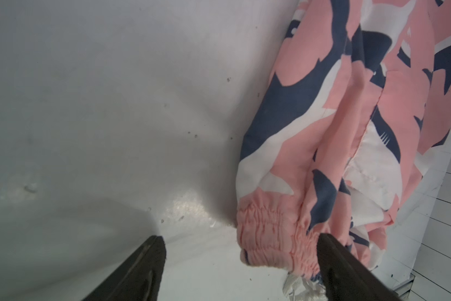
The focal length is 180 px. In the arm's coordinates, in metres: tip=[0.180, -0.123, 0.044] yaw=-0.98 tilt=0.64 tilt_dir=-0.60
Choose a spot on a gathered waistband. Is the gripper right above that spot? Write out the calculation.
Gathered waistband: at (271, 227)
Going straight down, the gripper lands at: (204, 209)
Offset right in the image: about 0.025 m
Offset up in the image: about -0.002 m
Image right, in the arm's axes = (cos(yaw), sin(yaw)) = (cos(-0.98), sin(-0.98)) = (0.557, -0.830)
Image up, in the arm's axes = (-sin(yaw), cos(yaw)) = (0.830, 0.557)
Move = offset right * image right + offset up * image up = 0.025 * (0.557, -0.830) + (-0.002) * (0.830, 0.557) = (0.012, -0.022) m
Goal = tip + move = (0.180, -0.123) + (0.012, -0.022) = (0.192, -0.145) m
Length of the move = sqrt(0.012^2 + (-0.022)^2) = 0.025 m
Lined up (within 0.02 m)? 0.025 >= 0.02, so no
